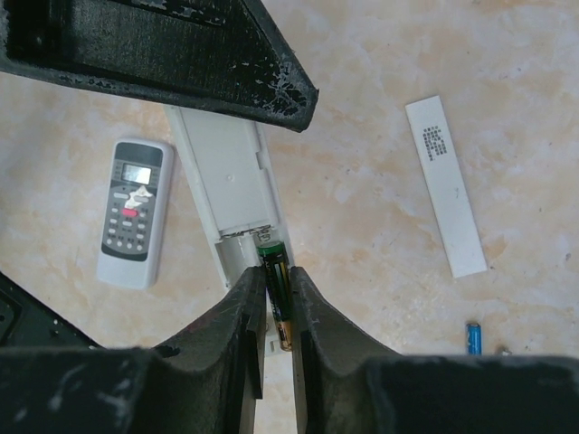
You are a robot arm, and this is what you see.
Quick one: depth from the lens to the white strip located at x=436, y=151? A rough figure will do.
The white strip located at x=436, y=151 sits about 33 centimetres away.
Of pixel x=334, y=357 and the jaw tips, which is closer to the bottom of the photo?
Pixel x=334, y=357 is closer to the bottom edge than the jaw tips.
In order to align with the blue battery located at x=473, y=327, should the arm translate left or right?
Hmm, right.
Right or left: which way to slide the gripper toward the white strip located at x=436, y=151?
It's right for the white strip located at x=436, y=151.
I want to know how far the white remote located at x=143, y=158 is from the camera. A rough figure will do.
Somewhere near 34 centimetres.
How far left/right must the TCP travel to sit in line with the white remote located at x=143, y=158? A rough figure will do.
From here, 12 centimetres left.
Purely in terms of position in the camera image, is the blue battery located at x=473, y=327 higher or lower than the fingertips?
The blue battery located at x=473, y=327 is lower in the camera image.
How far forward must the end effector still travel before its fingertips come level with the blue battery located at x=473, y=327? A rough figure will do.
6 centimetres from the fingertips.
